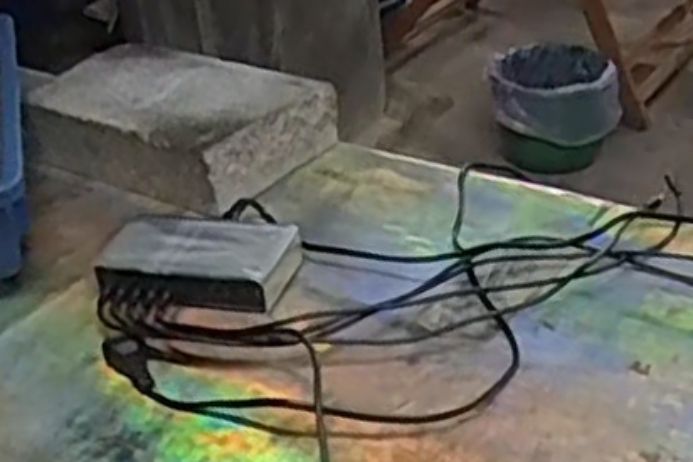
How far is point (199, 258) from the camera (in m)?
0.715
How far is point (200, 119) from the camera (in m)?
0.874
